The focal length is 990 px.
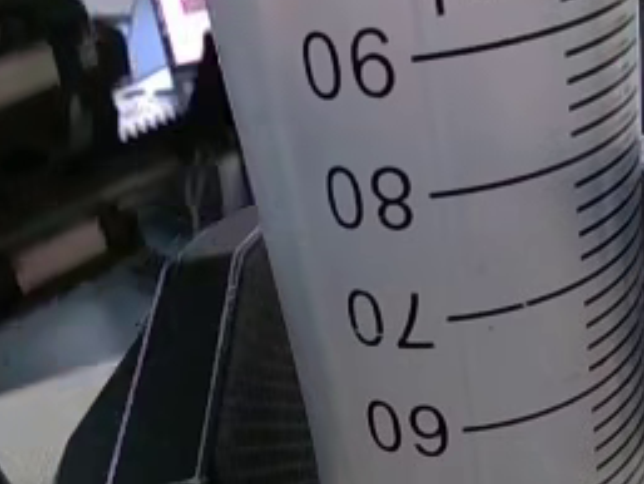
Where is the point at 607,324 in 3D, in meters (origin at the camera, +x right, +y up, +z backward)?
(0.023, -0.006, -0.078)

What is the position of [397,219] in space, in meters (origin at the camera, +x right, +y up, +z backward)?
(0.005, 0.002, -0.070)

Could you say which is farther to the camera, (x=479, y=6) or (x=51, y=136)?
(x=51, y=136)

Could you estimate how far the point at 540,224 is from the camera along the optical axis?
0.233ft

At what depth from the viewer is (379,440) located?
0.262ft

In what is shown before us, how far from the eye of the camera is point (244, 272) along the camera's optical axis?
0.080 metres

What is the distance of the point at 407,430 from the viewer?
78 mm

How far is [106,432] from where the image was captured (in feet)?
0.220

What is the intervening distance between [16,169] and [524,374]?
0.402 feet

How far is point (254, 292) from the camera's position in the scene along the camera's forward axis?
3.15 inches

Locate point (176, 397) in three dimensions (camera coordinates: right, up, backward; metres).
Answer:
(-0.010, -0.010, -0.068)

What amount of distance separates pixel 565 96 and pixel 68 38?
116 mm

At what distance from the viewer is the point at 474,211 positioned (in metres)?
0.070

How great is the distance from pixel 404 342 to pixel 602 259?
16mm

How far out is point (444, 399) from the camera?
7.6cm

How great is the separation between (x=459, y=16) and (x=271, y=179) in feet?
0.064

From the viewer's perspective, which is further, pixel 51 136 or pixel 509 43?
pixel 51 136

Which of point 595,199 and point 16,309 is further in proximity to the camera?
point 16,309

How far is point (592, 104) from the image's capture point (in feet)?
0.230
